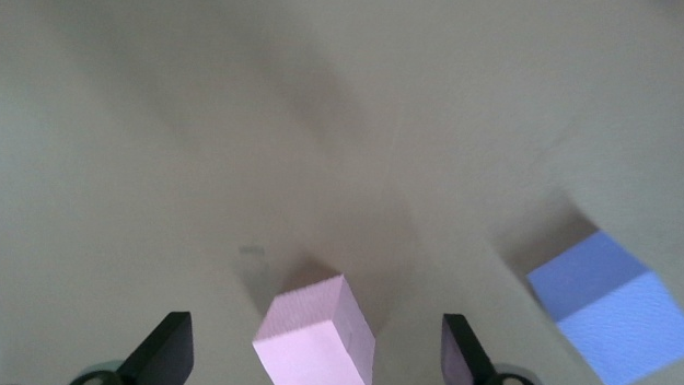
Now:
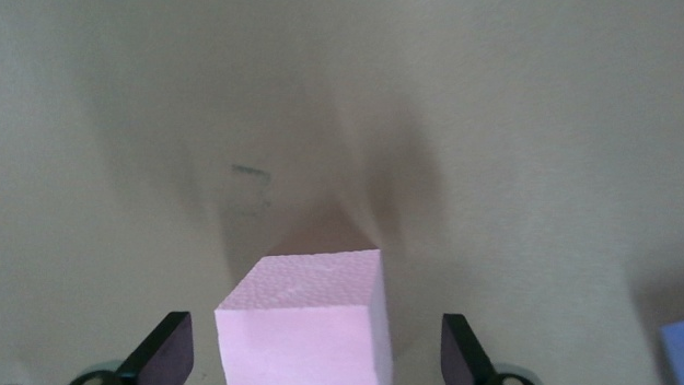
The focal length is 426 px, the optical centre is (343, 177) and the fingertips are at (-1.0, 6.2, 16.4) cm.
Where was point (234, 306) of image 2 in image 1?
[262, 338]
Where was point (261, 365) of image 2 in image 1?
[287, 365]
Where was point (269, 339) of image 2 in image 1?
[283, 352]
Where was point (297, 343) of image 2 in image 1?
[299, 350]
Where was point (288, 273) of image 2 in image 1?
[290, 306]
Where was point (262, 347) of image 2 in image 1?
[284, 356]
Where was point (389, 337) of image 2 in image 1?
[365, 325]
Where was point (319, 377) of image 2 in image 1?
[316, 365]
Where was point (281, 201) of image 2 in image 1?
[275, 262]
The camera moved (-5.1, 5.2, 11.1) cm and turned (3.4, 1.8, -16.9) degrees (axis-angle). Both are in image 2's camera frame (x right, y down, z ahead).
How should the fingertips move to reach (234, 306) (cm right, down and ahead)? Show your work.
Match in image 1: (262, 338)
Lens distortion: small
Without the rotation = (262, 338) rotated by (-3.4, -1.8, 16.9) degrees = (198, 335)
Shift in x = 198 - 234 = -36 px
Pixels from centre = 198 - 343 = -145 px
Depth = (focal length * move right - pixels from centre * move ahead) / shift = (426 * (-5.1) - (-145) * 11.1) / (-36) = (-2172.6 - (-1609.5)) / (-36) = -563.1 / (-36) = 15.6 cm
Right of the camera = (x - centre x) * depth / focal length = (234 - 343) * 15.6 / 426 = -4.0 cm
Down from the camera = (y - centre y) * depth / focal length = (306 - 177) * 15.6 / 426 = 4.7 cm
From the fingertips = (right, down, depth) - fingertips = (-4.0, 4.7, 15.6) - (-1.0, 6.2, 16.4) = (-3.0, -1.5, -0.8) cm
Would the fingertips close on that exact spot? maybe
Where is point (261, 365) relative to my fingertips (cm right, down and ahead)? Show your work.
Match in image 1: (287, 365)
Lens distortion: small
Without the rotation = (287, 365) rotated by (-3.4, -1.8, 16.9) degrees = (214, 370)
Shift in x = 214 - 261 = -47 px
Pixels from centre = 214 - 343 = -129 px
Depth = (focal length * move right - pixels from centre * move ahead) / shift = (426 * (-5.1) - (-129) * 11.1) / (-47) = (-2172.6 - (-1431.9)) / (-47) = -740.7 / (-47) = 15.8 cm
Right of the camera = (x - centre x) * depth / focal length = (261 - 343) * 15.8 / 426 = -3.0 cm
Down from the camera = (y - centre y) * depth / focal length = (365 - 177) * 15.8 / 426 = 7.0 cm
From the fingertips = (right, down, depth) - fingertips = (-3.0, 7.0, 15.8) - (-1.0, 6.2, 16.4) = (-2.0, 0.8, -0.6) cm
Would the fingertips close on that exact spot? maybe
